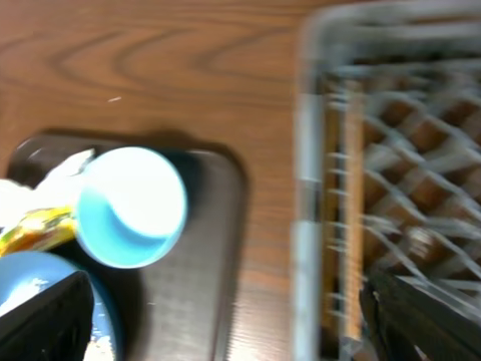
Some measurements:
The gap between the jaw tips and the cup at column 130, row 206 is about 28.3 centimetres.
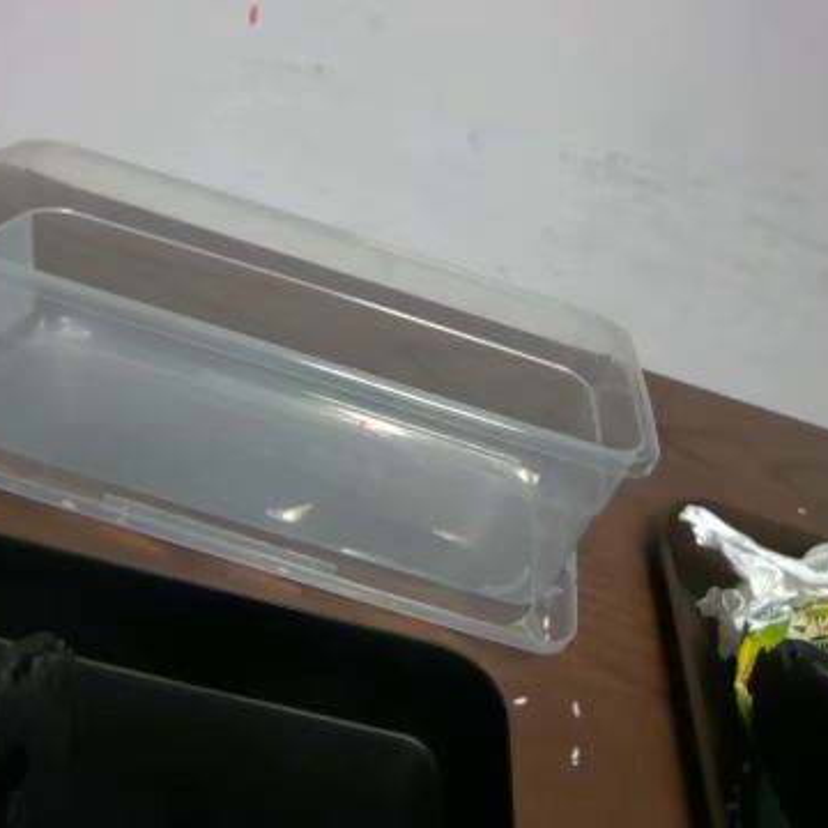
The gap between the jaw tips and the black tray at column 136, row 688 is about 19.9 centimetres.
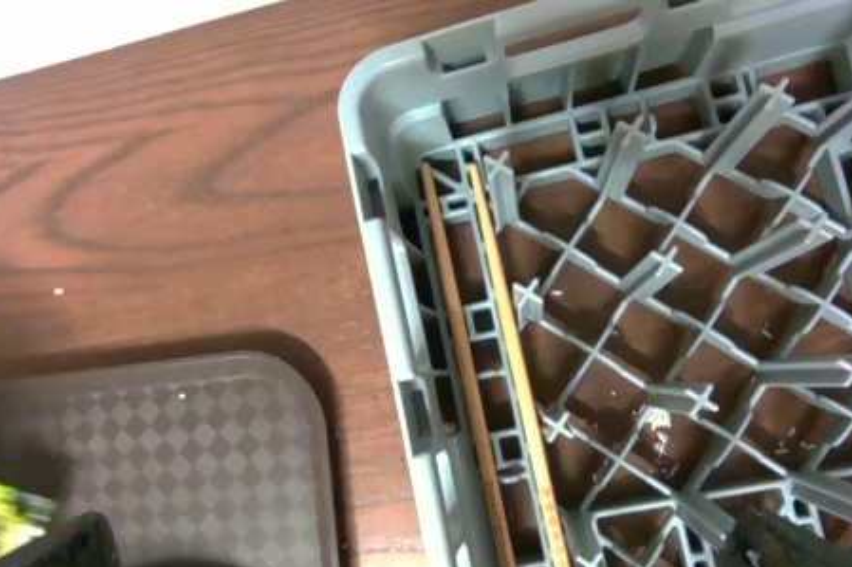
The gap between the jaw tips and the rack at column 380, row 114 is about 22.3 centimetres.
